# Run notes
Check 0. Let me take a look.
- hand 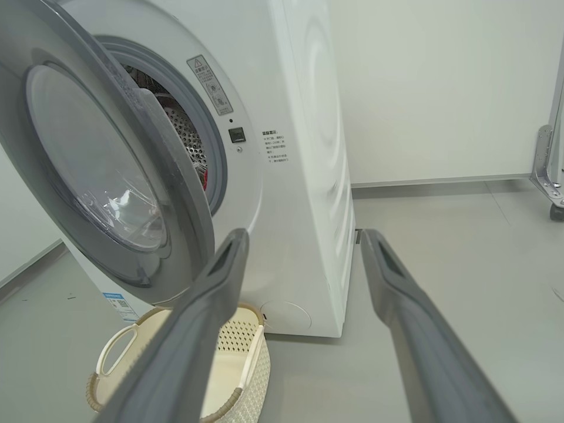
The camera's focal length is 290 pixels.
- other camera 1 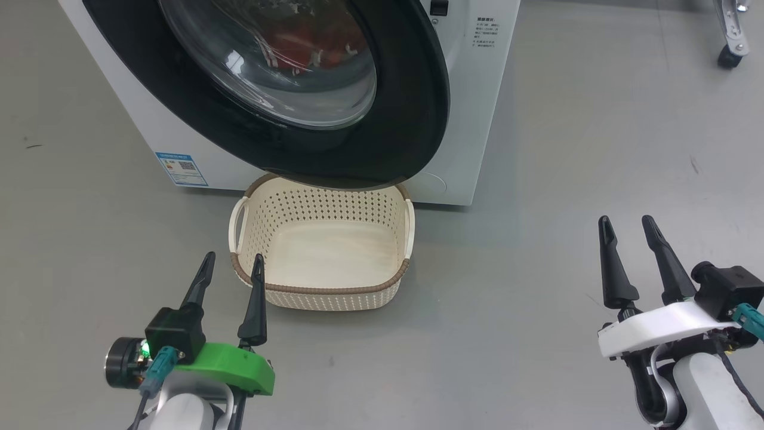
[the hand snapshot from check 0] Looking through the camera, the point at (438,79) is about 82 cm away.
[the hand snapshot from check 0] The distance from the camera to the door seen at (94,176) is 55 cm.
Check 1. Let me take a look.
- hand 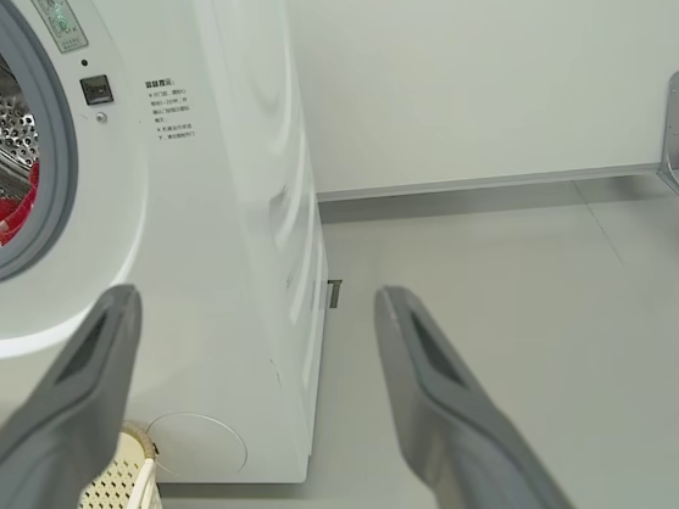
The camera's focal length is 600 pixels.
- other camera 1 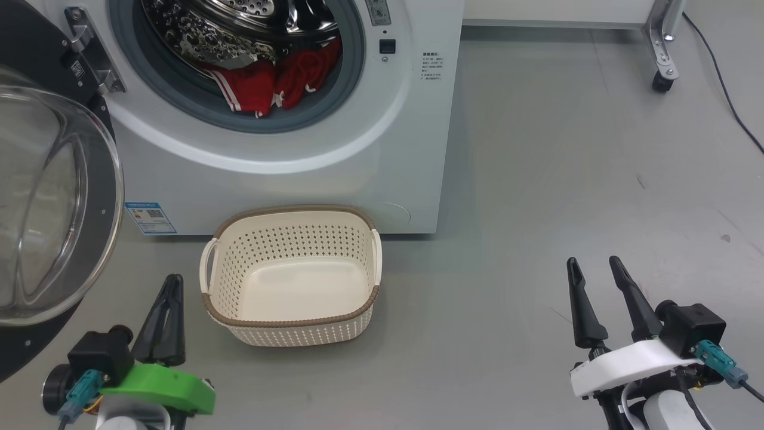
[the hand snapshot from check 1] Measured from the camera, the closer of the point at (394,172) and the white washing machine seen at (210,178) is the white washing machine seen at (210,178).
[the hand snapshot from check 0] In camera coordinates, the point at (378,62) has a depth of 84 cm.
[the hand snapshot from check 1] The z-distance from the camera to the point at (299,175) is 76 cm.
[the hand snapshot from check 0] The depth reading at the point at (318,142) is 47 cm.
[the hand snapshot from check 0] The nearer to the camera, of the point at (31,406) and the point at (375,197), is the point at (31,406).
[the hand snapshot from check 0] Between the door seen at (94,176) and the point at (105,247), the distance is 14 cm.
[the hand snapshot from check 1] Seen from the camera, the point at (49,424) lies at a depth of 7 cm.
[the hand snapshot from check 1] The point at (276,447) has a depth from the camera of 60 cm.
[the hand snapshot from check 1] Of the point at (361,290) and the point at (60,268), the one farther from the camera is the point at (361,290).
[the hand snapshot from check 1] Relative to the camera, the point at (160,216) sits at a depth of 47 cm.
